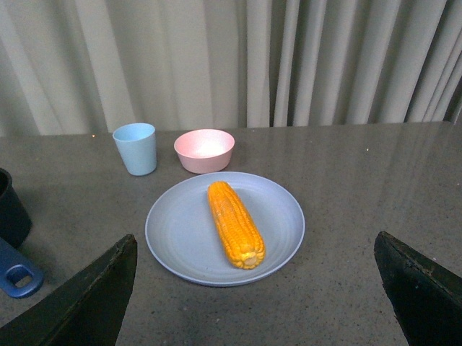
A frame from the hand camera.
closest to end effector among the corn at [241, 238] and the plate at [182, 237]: The corn
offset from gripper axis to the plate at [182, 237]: 3.1 inches to the left; 8.3 inches down
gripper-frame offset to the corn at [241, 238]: 0.2 inches to the right; 6.7 inches down; 7.5 inches forward
